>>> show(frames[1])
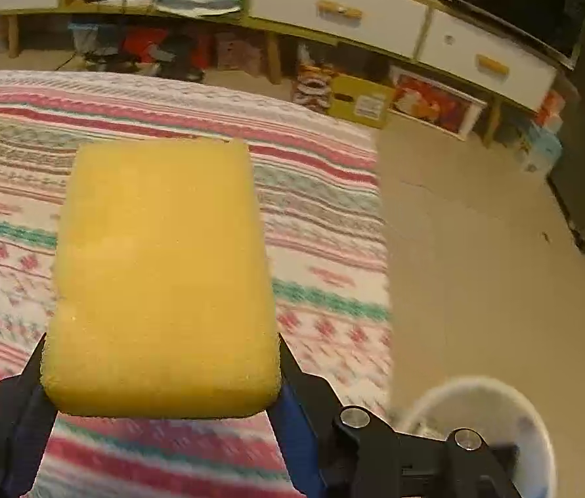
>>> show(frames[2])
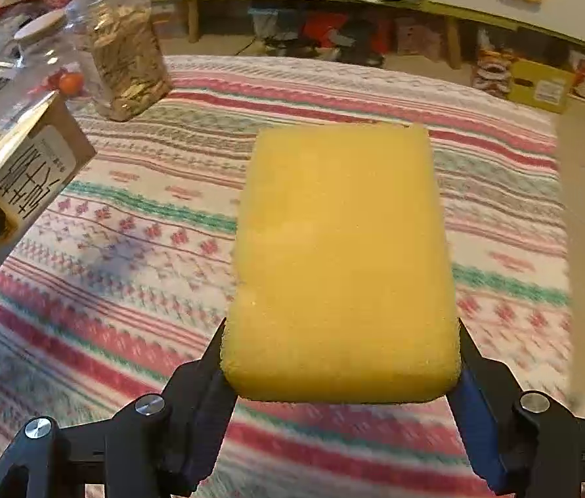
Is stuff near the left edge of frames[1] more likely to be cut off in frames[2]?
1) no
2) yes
1) no
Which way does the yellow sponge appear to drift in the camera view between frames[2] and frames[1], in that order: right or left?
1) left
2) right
1) left
